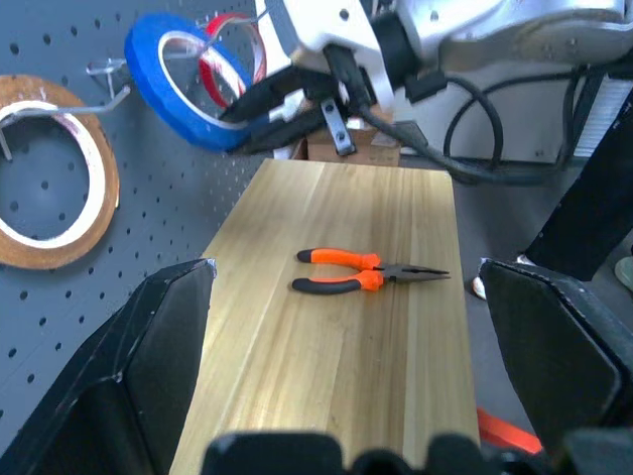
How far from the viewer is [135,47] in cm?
24.2

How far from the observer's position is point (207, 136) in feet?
0.861

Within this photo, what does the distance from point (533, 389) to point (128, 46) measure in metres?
0.275

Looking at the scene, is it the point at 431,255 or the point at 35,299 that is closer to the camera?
the point at 35,299

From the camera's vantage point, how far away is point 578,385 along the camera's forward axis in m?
0.068

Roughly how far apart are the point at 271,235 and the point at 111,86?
0.790ft

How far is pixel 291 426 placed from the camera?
0.984 feet

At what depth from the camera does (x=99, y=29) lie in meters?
0.271

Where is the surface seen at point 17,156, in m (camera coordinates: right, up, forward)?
(-0.171, 0.046, 0.224)

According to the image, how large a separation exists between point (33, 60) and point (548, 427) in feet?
0.966

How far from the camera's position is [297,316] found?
0.383 m

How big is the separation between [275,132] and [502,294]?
0.696 feet

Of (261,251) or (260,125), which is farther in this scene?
(261,251)

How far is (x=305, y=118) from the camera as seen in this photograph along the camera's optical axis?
10.49 inches

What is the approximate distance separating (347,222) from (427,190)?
0.134 meters

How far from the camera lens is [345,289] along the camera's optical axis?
1.316 feet

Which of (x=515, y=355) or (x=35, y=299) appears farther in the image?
(x=35, y=299)

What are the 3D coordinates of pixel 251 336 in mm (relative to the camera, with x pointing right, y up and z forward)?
(-60, -91, 365)

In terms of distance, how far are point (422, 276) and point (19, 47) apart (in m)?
0.365

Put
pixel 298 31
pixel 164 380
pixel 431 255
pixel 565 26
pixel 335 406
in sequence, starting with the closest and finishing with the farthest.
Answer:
pixel 164 380
pixel 298 31
pixel 565 26
pixel 335 406
pixel 431 255

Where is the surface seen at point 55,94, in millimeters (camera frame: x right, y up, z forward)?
(-160, 88, 240)

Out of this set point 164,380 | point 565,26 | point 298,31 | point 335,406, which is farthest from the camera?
point 335,406

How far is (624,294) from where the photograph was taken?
3.702ft
